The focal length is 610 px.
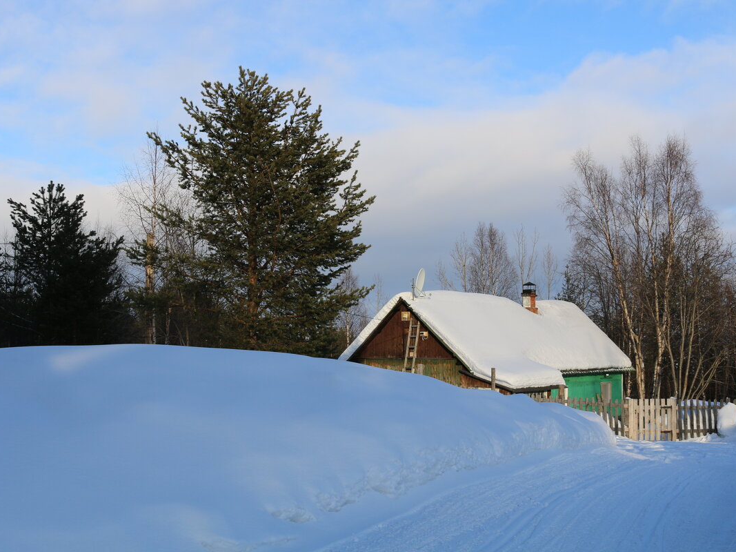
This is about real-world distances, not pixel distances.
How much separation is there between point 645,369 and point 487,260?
49.2ft

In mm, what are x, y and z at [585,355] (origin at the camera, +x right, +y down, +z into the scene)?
(9666, 3516, 27377)

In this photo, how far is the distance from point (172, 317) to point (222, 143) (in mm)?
8512

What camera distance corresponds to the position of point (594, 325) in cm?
3215

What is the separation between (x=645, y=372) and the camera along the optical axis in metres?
37.1

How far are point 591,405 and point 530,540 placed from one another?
12.4 meters

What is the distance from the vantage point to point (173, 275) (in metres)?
20.8

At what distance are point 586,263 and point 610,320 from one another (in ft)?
50.5

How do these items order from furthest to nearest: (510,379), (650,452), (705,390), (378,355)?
(705,390) → (378,355) → (510,379) → (650,452)

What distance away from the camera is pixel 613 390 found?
2883cm

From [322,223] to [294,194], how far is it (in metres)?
1.36

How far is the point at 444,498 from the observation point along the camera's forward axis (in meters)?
6.95

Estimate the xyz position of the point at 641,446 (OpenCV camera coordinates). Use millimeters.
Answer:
(5635, 3515, 12673)

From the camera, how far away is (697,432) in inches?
690

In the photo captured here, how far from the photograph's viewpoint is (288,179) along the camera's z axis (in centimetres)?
2127

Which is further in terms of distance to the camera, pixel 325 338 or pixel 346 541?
pixel 325 338

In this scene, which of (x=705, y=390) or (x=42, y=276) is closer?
(x=42, y=276)

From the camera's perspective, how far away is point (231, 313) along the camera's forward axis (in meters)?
20.3

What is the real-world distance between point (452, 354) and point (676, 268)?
12.0 metres

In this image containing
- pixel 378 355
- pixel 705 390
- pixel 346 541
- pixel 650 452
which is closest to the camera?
pixel 346 541

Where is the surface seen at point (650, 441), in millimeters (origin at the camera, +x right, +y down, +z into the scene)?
(6583, 3864, 14339)

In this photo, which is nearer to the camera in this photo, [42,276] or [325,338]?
[325,338]

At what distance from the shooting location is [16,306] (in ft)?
95.5
